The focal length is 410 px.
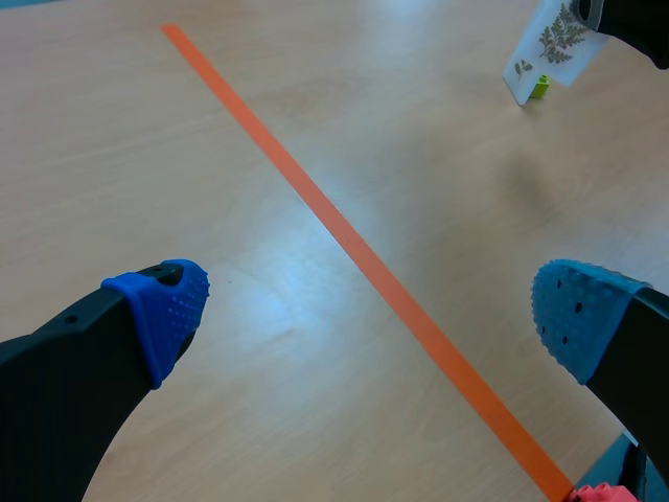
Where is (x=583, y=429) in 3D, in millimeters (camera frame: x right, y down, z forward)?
(163, 112, 269)

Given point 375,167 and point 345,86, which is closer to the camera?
point 375,167

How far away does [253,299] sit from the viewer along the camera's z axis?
0.944 feet

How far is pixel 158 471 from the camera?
0.225 m

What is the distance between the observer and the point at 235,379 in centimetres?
25.7

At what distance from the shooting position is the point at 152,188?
1.070ft

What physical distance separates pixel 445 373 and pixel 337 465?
0.306 ft

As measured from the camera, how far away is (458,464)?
0.248 metres

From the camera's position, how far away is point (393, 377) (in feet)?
0.890

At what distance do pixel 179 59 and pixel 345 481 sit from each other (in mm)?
414

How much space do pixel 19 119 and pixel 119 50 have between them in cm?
12.4

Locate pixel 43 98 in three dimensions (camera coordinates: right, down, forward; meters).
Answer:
(-0.262, -0.143, 0.362)

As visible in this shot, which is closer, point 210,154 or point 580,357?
point 580,357

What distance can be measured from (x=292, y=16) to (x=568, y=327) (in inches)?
20.02

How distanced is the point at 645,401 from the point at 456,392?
203 mm

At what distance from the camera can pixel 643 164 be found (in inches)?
16.70

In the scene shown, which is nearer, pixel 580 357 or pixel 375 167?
pixel 580 357

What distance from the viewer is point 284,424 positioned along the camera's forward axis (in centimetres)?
24.7

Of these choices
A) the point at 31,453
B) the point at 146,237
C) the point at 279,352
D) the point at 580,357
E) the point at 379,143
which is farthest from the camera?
the point at 379,143

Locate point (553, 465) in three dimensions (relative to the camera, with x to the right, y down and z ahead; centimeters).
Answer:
(13.5, 12.9, 25.4)

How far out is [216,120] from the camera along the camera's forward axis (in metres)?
0.377

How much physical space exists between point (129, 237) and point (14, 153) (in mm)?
130

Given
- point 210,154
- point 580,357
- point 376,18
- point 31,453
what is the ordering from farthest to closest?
point 376,18 > point 210,154 > point 580,357 > point 31,453
